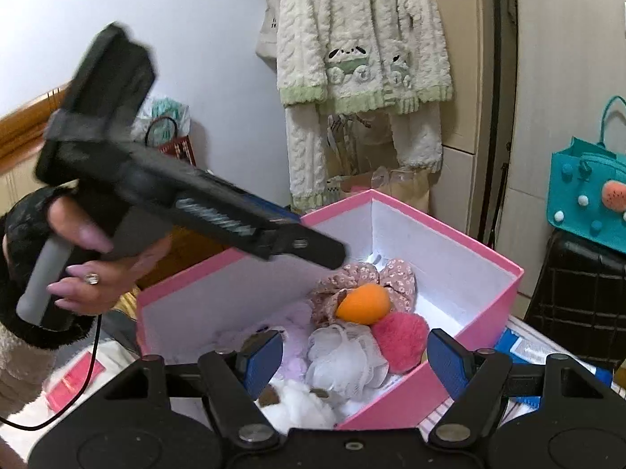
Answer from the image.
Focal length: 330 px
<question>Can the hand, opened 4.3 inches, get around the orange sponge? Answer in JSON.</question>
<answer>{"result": true}</answer>
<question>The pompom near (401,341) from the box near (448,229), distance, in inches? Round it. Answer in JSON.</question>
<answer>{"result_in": 4}</answer>
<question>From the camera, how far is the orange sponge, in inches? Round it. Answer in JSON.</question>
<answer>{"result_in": 12}</answer>
